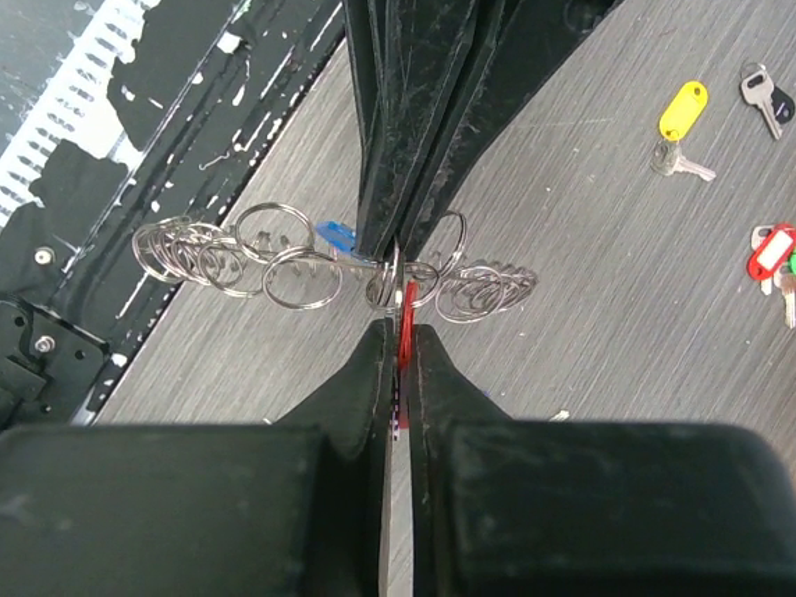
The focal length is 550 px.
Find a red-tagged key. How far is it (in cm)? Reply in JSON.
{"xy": [777, 248], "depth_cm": 41.2}
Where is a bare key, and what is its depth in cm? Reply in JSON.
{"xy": [756, 85], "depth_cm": 40.2}
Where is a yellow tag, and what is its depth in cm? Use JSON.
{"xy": [675, 123], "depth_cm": 39.4}
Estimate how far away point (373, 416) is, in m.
0.090
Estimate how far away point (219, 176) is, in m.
0.353
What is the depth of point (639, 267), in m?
0.402
